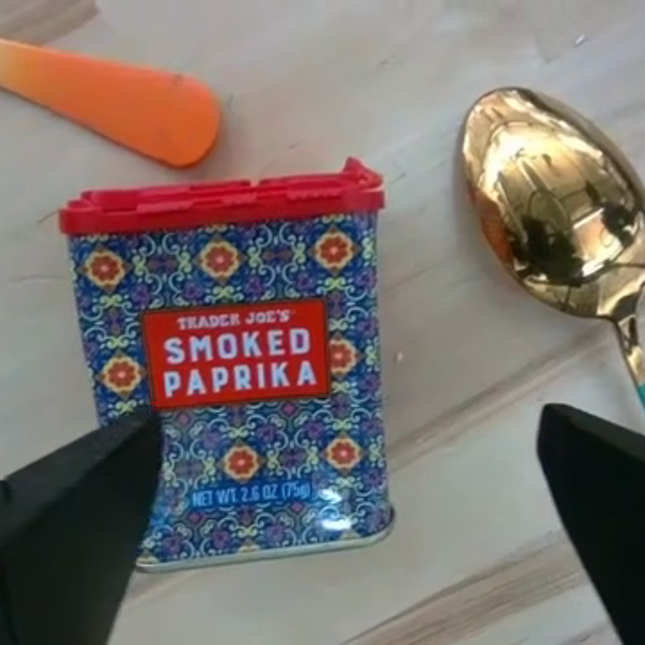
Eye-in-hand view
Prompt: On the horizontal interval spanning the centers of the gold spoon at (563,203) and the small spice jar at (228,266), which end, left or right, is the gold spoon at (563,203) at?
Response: right

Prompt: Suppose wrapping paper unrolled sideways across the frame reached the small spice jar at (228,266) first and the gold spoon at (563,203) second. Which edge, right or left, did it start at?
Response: left

